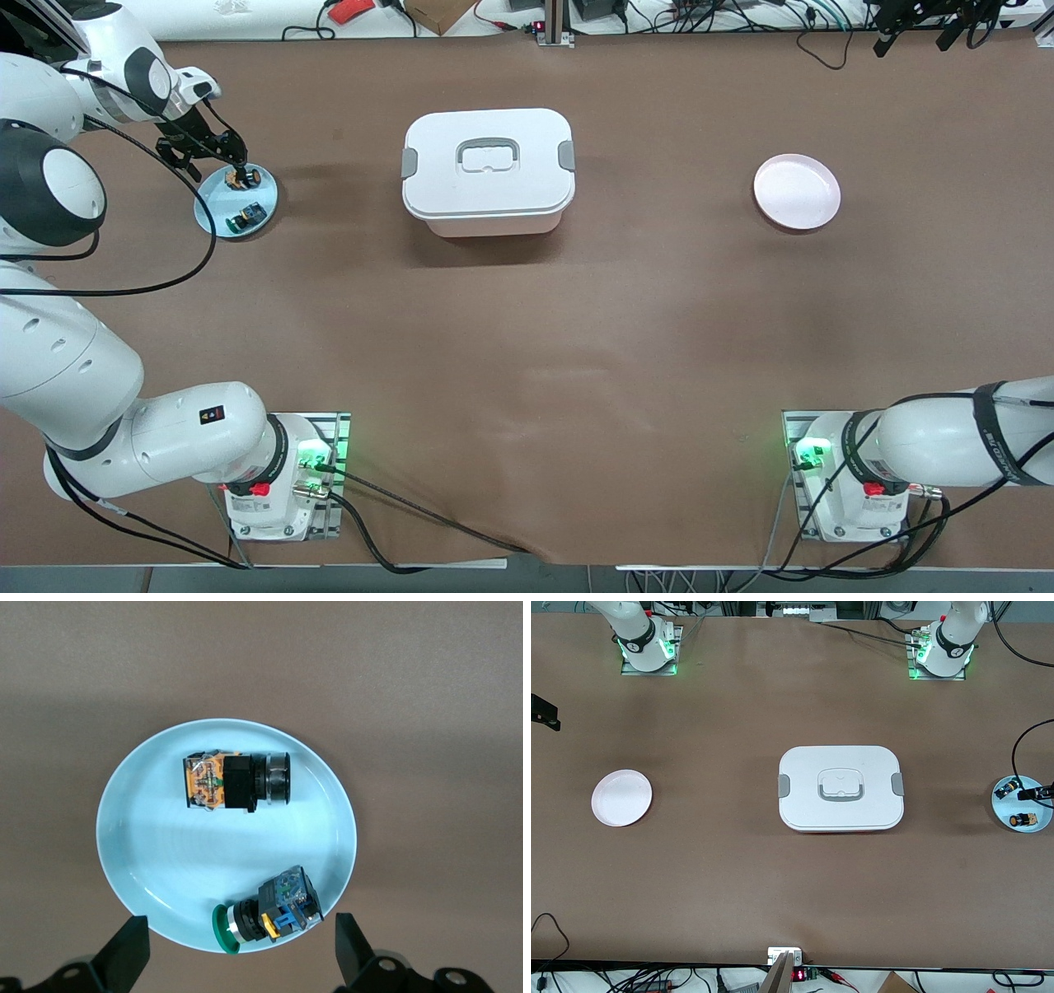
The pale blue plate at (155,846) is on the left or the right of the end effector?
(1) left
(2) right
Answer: (1) left
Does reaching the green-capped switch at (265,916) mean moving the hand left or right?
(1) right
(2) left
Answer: (1) right
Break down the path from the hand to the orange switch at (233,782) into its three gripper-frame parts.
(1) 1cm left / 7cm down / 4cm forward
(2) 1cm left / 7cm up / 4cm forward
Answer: (2) 1cm left / 7cm up / 4cm forward
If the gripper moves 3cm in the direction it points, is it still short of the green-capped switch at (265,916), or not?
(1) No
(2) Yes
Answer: (2) Yes
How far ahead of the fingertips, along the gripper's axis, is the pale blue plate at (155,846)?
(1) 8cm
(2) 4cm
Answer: (1) 8cm
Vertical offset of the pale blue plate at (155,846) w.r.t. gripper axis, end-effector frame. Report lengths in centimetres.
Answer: 2cm up
